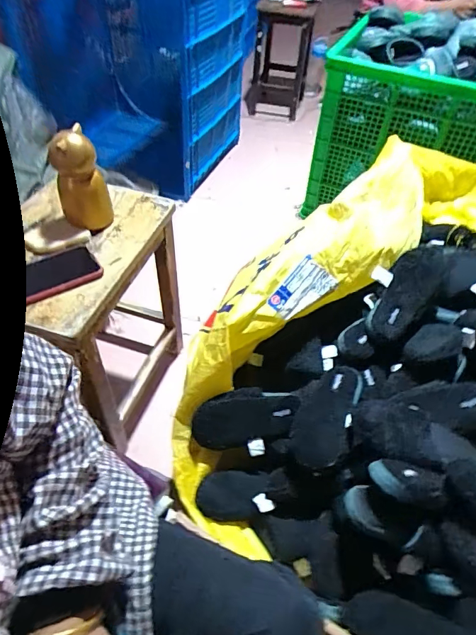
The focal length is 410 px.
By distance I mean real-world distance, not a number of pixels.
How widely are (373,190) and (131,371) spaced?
2.410ft

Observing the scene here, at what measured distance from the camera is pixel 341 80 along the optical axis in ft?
3.911

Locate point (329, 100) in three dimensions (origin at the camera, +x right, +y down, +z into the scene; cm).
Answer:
(27.4, -65.4, 125.1)

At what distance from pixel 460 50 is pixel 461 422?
3.721ft

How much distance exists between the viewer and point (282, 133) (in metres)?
2.063

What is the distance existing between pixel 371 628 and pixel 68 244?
71.0 centimetres

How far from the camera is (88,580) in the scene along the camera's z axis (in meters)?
0.328

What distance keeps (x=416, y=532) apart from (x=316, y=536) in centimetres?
17.2

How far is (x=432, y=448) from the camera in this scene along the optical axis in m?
0.672

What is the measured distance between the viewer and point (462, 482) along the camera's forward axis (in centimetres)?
60.8

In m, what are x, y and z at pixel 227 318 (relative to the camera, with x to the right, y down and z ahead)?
(-0.019, 0.002, 0.755)

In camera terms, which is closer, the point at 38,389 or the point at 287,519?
the point at 38,389

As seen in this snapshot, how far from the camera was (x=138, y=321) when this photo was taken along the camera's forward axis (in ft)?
3.558

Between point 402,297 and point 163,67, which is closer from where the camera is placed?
point 402,297

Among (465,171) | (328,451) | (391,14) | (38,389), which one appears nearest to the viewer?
(38,389)

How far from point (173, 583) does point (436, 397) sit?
0.569 m

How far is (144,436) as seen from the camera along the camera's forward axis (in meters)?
1.111

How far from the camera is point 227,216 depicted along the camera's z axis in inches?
63.41

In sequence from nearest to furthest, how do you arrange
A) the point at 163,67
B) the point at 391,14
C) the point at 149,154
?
the point at 391,14
the point at 149,154
the point at 163,67

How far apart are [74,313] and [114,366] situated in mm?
515

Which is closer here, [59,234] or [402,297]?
[59,234]

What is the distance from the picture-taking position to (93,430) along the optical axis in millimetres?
428

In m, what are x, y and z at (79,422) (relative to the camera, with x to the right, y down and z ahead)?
(-0.151, 0.100, 0.396)
